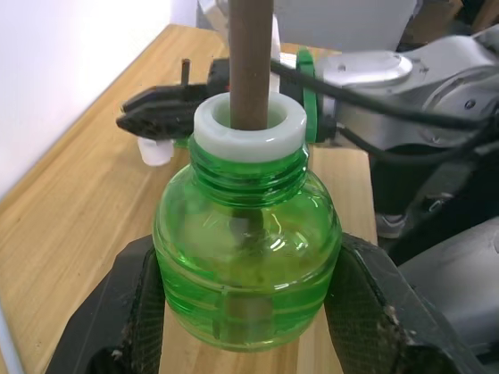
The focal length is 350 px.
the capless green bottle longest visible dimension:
6 centimeters
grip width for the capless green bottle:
4 centimeters
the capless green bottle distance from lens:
7 centimeters
